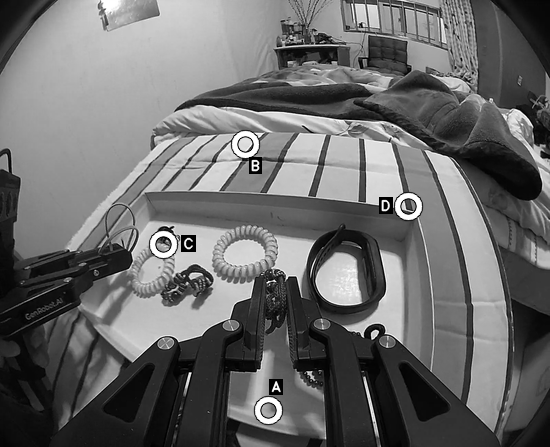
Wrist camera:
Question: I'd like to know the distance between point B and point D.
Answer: 23.8 cm.

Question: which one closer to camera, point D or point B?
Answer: Point D.

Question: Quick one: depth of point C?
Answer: 18.6 cm.

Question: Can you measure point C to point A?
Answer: 16.8 cm.

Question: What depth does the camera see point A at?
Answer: 9.4 cm.

